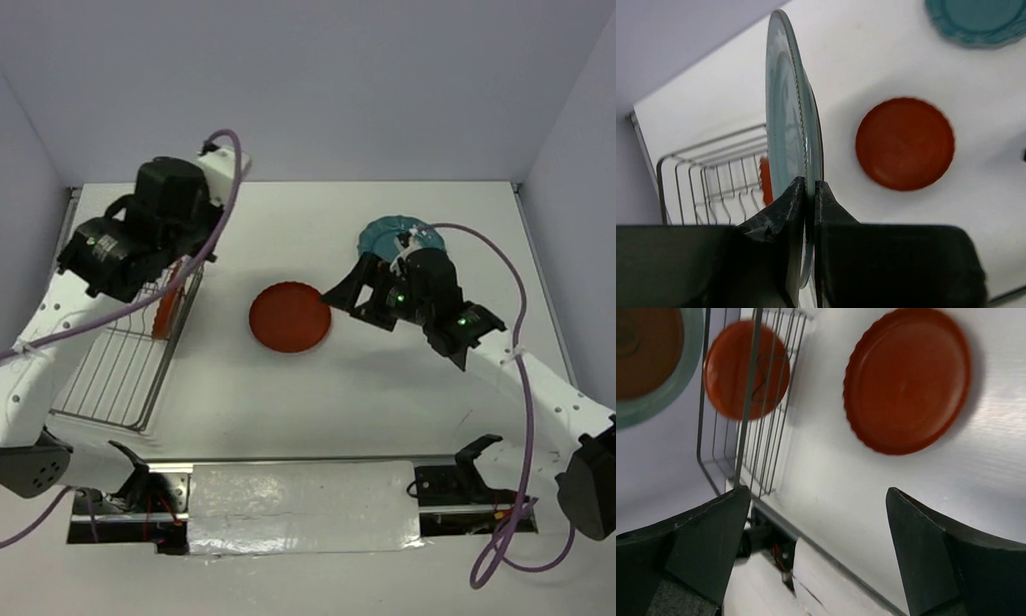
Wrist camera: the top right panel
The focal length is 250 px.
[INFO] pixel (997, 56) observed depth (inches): 18
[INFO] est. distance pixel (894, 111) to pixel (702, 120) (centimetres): 43
